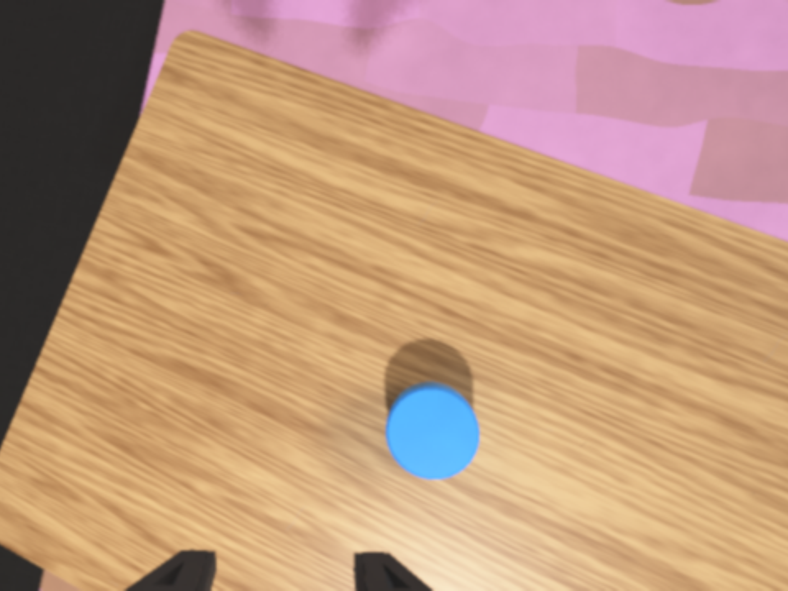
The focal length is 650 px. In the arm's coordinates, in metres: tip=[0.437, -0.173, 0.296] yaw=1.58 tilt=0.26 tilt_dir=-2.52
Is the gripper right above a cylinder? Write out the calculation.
Cylinder: at (432, 430)
Where the gripper would land: (367, 420)
Offset right in the image ≈ 0.030 m
Offset up in the image ≈ 0.000 m
Image right, in the arm's axes = (cos(yaw), sin(yaw)) = (cos(1.58), sin(1.58)) = (-0.009, 1.000)
Image up, in the arm's axes = (-sin(yaw), cos(yaw)) = (-1.000, -0.009)
Move = offset right · image right + offset up · image up = 0.030 · (-0.009, 1.000) + 0.000 · (-1.000, -0.009) = (0.000, 0.030) m
Target = tip + move = (0.437, -0.173) + (0.000, 0.030) = (0.437, -0.143) m
Distance to move = √(0.000² + 0.030²) = 0.030 m
Lined up (within 0.02 m)? 0.030 ≥ 0.02, so no
